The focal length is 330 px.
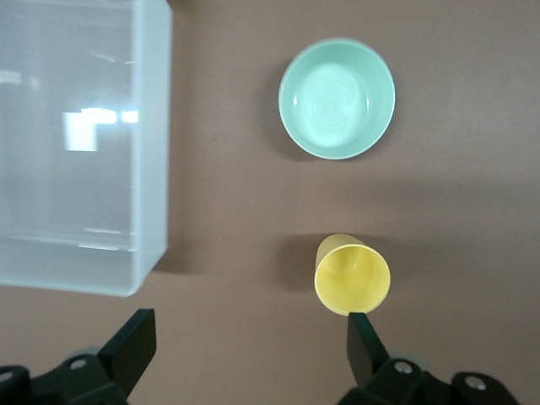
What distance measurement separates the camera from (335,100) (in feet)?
1.238

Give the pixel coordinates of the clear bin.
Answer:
(93,186)

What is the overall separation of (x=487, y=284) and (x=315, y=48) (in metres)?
0.355

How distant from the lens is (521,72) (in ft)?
1.200

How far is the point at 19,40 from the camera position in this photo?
15.04 inches

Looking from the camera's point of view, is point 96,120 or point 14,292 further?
point 14,292

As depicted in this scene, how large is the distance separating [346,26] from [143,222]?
0.308m

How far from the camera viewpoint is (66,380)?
3.80 inches

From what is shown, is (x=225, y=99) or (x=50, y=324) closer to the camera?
(x=225, y=99)

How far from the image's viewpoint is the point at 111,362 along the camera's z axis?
0.373ft

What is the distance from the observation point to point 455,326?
422mm

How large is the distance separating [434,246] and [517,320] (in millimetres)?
149

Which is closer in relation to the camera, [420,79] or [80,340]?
[420,79]

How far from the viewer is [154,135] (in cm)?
34.7

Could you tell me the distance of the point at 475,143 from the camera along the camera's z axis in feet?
1.251

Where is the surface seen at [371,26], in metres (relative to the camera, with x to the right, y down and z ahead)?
(0.111, -0.202, 0.365)

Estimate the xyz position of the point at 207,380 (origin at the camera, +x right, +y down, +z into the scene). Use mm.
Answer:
(-90, 243, 451)

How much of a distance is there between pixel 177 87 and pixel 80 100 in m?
0.121
